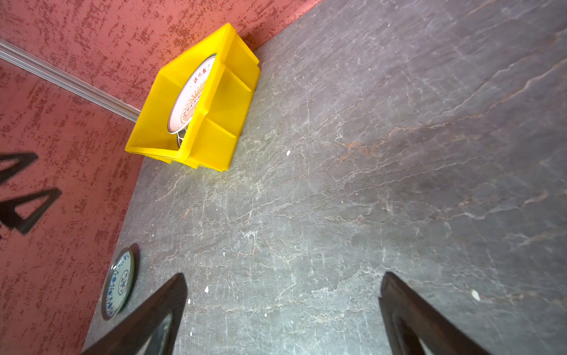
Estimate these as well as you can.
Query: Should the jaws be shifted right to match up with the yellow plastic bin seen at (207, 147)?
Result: No.
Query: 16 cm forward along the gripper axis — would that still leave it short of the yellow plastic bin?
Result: Yes.
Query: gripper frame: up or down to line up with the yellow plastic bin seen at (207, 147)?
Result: Down.
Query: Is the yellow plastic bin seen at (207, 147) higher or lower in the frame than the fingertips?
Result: Higher.
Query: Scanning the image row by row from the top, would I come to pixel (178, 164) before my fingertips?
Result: Yes.
